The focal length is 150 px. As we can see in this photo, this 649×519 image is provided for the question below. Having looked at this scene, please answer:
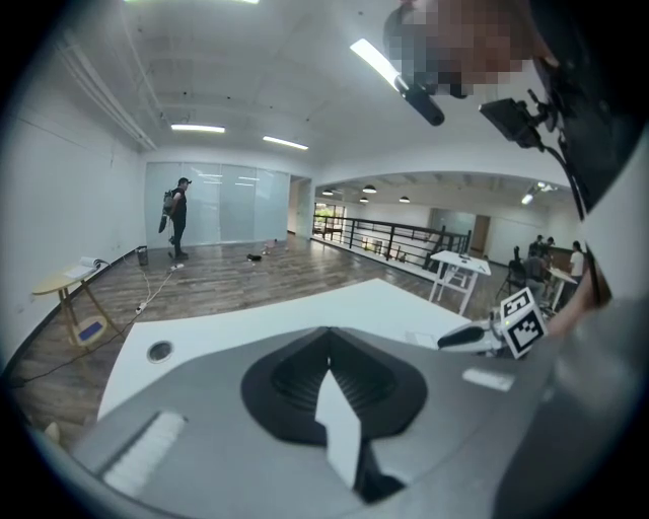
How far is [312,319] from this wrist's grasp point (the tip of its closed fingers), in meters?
0.304

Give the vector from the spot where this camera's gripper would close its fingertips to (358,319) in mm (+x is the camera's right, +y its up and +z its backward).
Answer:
(80, -125, -289)

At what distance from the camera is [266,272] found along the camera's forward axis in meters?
2.405

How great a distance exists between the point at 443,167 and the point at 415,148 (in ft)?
2.382

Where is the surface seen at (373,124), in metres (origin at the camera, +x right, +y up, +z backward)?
(1.161, 3.237, -3.029)

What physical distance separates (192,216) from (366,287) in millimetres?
4608

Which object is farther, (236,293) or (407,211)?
(407,211)

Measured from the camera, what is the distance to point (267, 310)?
39.8cm

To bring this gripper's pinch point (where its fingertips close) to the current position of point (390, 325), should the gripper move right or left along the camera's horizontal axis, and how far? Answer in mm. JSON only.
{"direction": "right", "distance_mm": 166}

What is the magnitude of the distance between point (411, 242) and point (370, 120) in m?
3.118

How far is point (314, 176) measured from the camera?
4.987 metres

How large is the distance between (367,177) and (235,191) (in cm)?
354.2

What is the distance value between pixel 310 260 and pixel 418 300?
2828 millimetres

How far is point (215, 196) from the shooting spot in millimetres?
3423

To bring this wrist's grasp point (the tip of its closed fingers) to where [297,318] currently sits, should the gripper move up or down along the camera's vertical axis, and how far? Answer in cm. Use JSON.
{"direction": "down", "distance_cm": 11.5}

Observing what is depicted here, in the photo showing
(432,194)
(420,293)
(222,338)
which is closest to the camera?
(222,338)

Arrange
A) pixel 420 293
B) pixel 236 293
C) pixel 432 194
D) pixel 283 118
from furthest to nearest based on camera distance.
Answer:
pixel 432 194, pixel 283 118, pixel 420 293, pixel 236 293

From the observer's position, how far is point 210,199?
3.360 metres

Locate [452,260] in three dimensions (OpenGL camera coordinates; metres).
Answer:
(1.204, -0.048, -1.227)

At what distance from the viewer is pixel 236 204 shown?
150.36 inches

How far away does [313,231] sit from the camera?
5416mm

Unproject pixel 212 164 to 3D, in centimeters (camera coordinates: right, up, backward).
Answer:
(-299.3, 237.5, -314.2)

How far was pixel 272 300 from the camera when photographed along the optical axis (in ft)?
5.488

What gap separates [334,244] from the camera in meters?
4.791

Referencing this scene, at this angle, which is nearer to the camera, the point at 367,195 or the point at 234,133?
the point at 234,133

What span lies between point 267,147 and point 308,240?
3.275 meters

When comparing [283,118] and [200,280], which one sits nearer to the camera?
[200,280]
